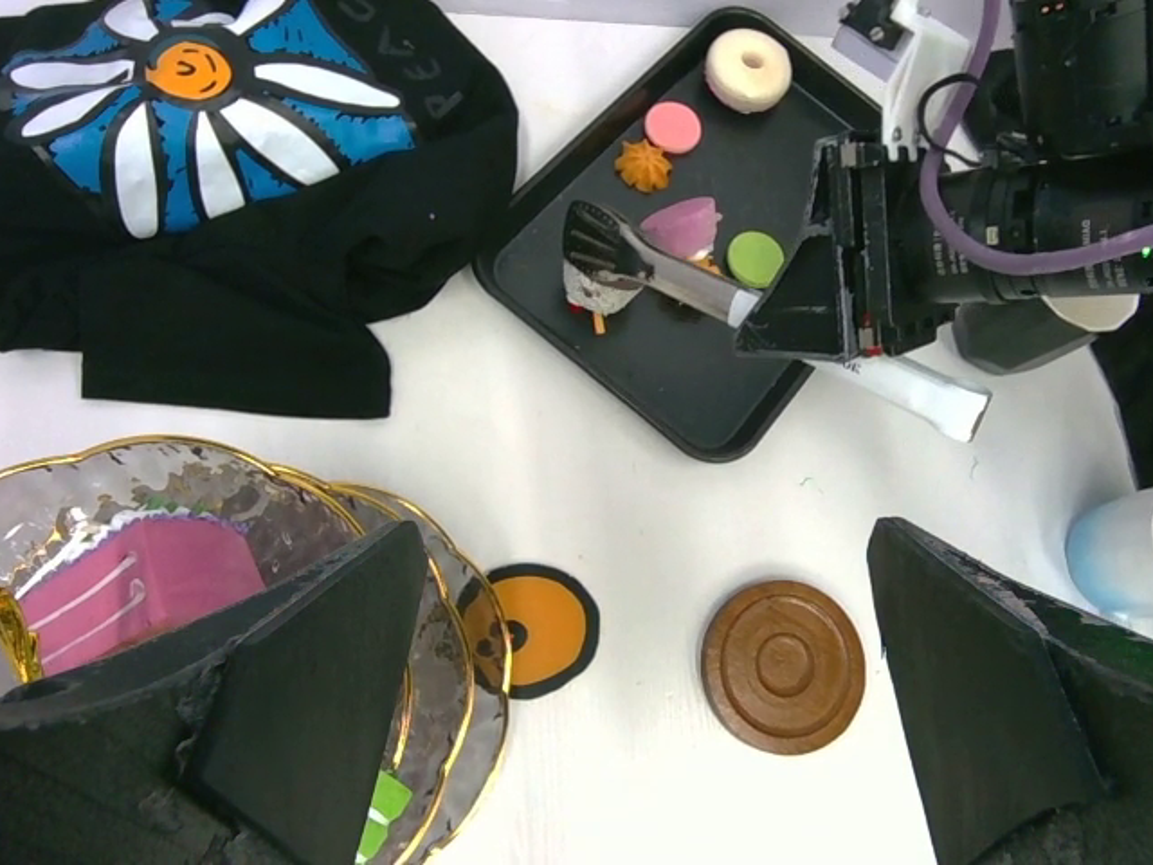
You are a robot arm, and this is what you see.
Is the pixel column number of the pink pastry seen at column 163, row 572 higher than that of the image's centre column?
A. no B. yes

A.

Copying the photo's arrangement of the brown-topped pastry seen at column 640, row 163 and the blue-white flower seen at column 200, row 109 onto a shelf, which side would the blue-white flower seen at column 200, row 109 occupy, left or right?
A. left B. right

A.

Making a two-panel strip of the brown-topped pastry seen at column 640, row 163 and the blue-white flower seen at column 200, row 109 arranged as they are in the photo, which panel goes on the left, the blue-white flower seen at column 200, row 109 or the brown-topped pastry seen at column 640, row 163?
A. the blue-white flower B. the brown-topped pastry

A.

